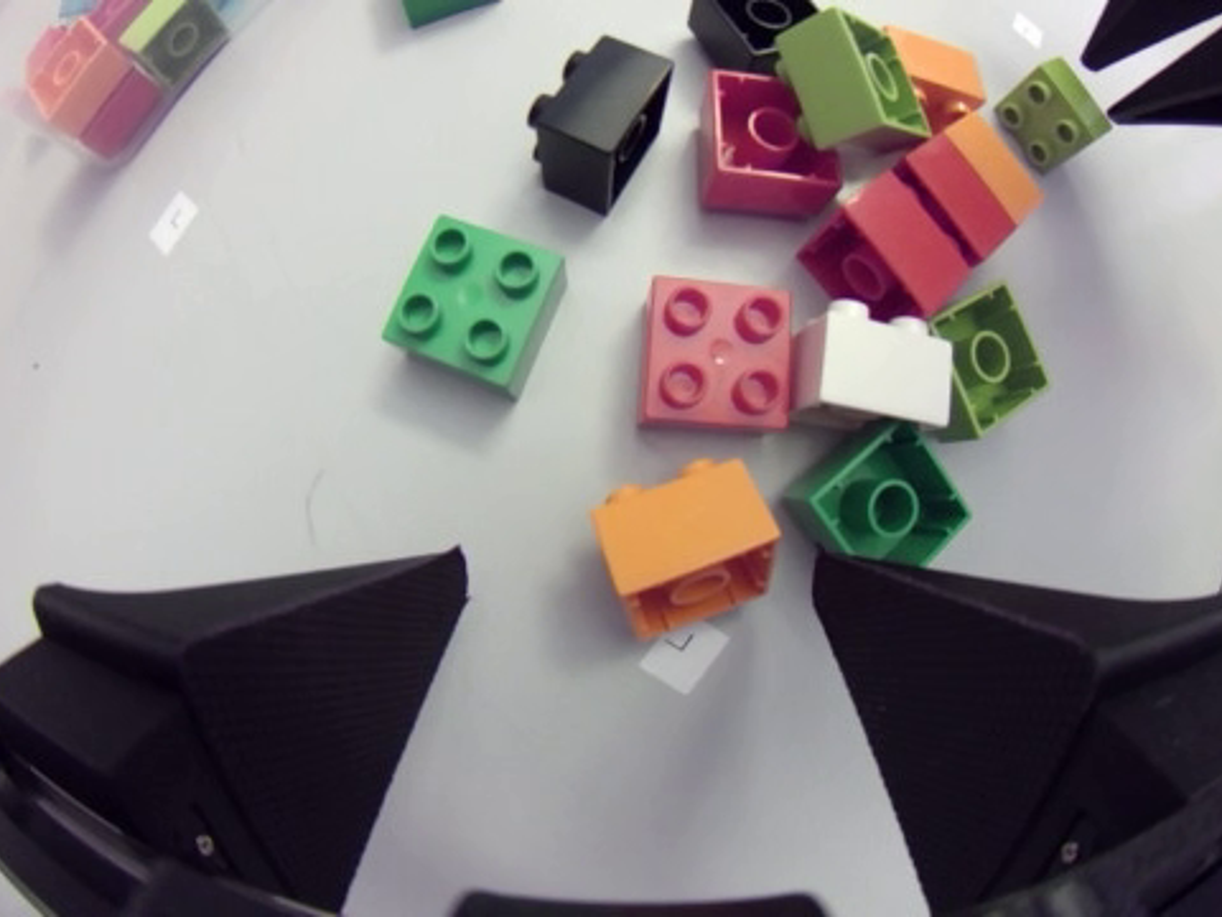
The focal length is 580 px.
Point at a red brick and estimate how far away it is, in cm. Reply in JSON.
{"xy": [719, 350], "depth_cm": 12.0}
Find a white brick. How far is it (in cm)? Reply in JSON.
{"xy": [879, 370], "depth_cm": 11.2}
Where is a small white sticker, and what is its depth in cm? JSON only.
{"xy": [174, 220], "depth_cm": 13.2}
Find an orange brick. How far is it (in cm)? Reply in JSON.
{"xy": [688, 546], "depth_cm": 10.2}
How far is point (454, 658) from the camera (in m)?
0.128
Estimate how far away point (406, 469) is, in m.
0.132
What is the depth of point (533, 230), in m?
0.141
